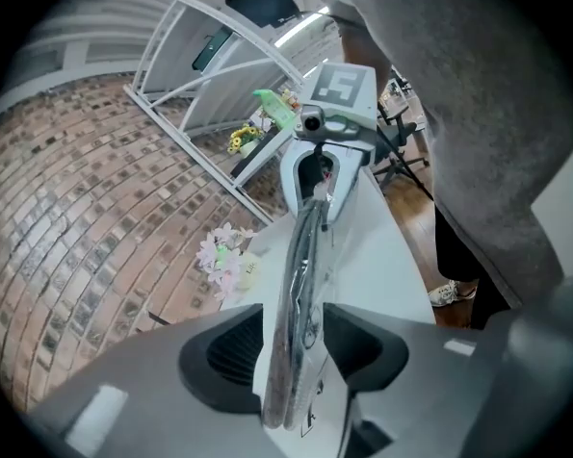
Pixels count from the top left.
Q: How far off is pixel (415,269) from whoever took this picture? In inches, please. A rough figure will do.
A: Roughly 6 in.
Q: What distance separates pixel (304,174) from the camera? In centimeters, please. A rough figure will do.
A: I'd estimate 19 cm.
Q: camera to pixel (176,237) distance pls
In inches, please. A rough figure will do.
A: Roughly 19 in.
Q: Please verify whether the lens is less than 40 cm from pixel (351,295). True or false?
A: true
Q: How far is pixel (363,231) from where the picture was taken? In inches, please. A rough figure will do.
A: Looks like 11 in.
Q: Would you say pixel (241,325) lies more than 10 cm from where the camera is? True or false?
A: false
